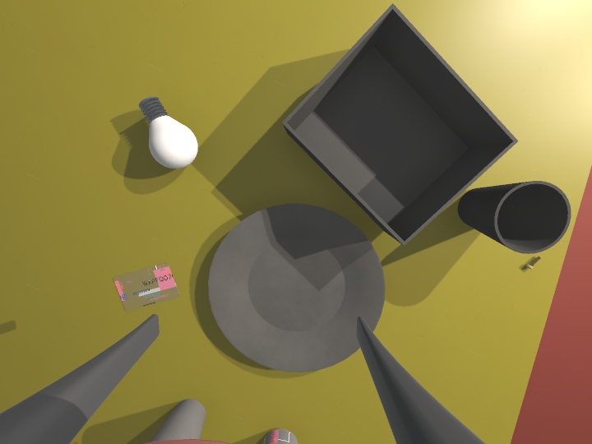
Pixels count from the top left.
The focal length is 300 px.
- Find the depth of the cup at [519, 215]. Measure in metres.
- I'd say 0.352 m.
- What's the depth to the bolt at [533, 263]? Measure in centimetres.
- Around 39.6 cm.
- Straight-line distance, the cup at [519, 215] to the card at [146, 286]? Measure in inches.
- approx 19.6 in
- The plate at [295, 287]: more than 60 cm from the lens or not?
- No
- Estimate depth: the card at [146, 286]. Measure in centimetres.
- Roughly 42.9 cm.
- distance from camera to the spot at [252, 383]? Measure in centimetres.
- Roughly 44.7 cm from the viewpoint.
